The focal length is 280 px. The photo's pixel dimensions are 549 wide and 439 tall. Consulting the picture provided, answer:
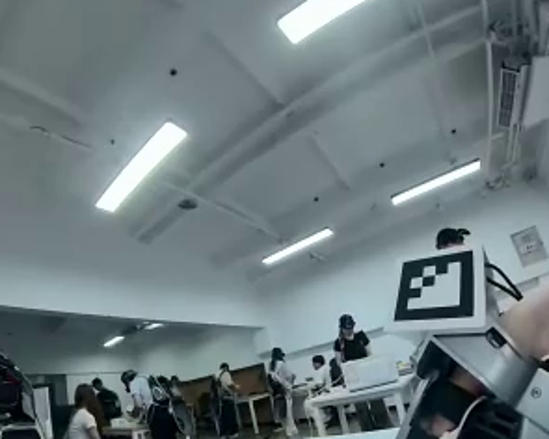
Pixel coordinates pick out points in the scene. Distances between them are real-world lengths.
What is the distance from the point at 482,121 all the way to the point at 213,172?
367.3cm

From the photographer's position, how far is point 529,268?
3.65 metres

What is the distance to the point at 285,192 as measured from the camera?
14.224ft

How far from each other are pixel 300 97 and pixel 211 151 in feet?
4.18

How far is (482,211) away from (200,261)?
5.22m

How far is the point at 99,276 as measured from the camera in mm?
3506

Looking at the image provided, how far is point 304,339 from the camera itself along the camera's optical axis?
5.14 m

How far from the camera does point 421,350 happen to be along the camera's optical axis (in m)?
0.14

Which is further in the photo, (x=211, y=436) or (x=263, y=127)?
(x=211, y=436)

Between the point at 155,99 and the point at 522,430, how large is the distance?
341.0 cm

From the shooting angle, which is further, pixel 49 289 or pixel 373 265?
pixel 373 265

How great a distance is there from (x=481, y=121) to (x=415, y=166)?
1.12 meters

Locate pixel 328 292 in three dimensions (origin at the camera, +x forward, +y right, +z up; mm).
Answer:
(5309, 1067, -1408)

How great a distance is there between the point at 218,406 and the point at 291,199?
407.5 centimetres

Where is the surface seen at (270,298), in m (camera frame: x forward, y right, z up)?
(5.847, -0.083, -1.675)

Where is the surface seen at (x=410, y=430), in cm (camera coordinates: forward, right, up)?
(12.0, 8.0, -11.6)

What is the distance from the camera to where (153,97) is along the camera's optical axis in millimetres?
2867

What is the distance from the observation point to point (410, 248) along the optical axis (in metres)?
4.87

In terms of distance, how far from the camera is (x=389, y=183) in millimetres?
4386

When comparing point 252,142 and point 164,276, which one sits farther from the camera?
point 164,276

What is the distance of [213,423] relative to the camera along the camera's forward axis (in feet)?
14.83
